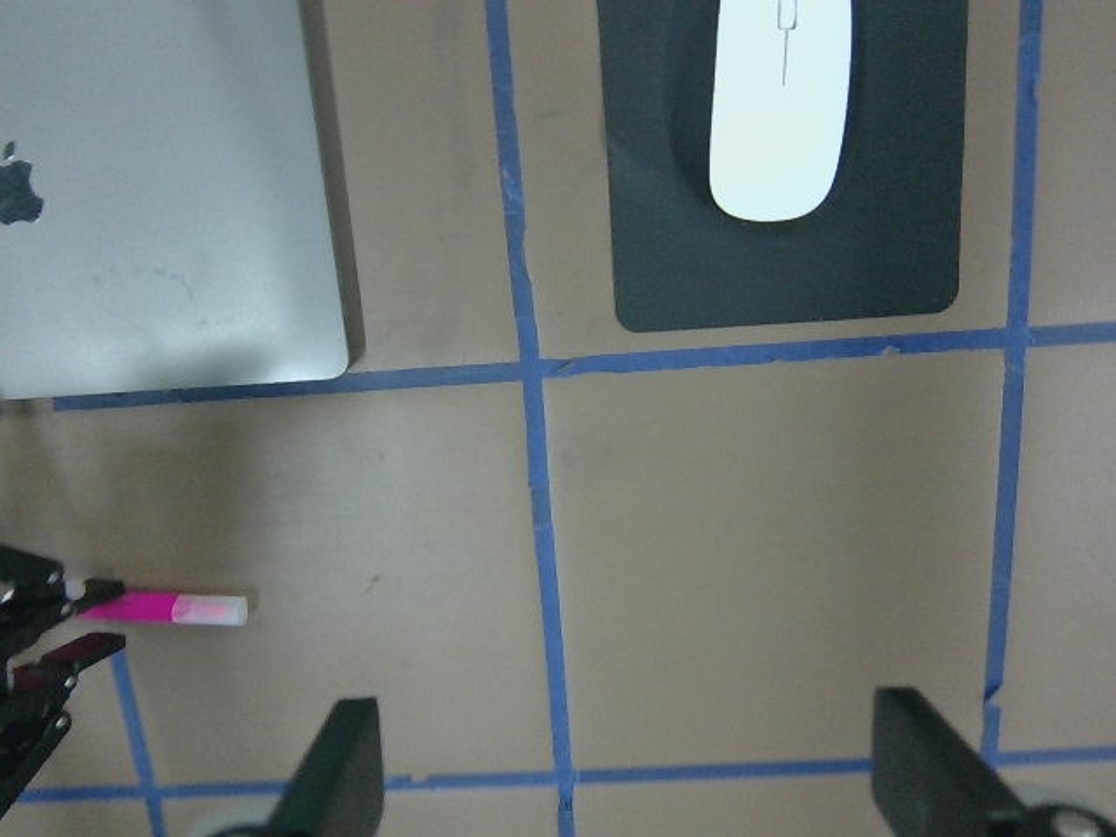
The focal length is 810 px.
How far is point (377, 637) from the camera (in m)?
0.450
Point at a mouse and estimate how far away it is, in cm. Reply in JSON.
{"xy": [785, 51], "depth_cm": 34.5}
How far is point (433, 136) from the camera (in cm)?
38.2
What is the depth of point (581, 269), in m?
0.395
